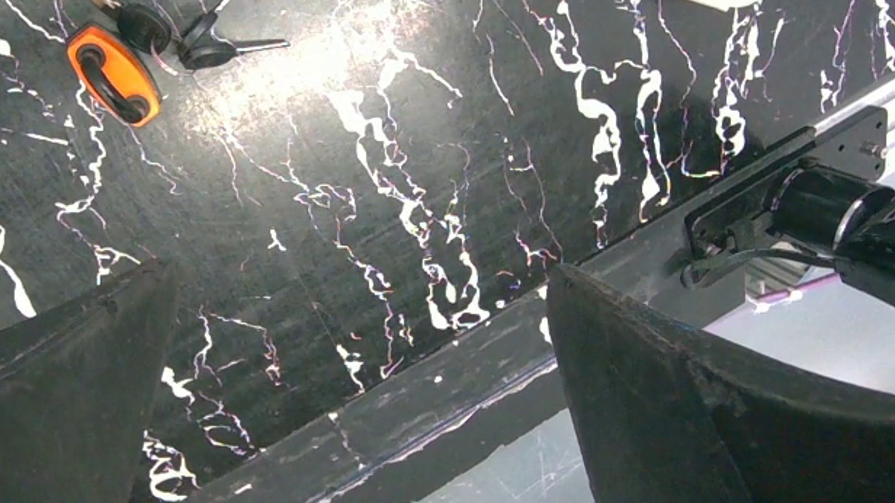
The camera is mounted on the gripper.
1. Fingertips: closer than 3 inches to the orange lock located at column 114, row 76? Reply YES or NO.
NO
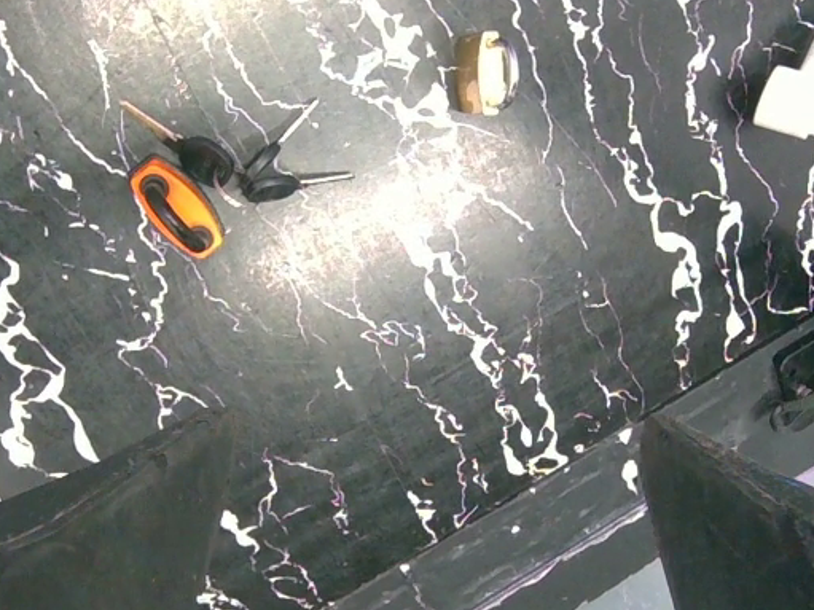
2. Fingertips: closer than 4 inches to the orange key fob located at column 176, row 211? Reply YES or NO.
NO
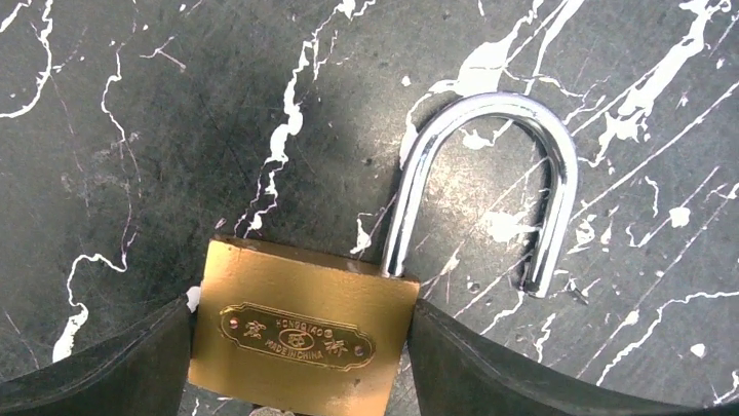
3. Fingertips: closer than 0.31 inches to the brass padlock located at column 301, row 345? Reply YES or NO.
NO
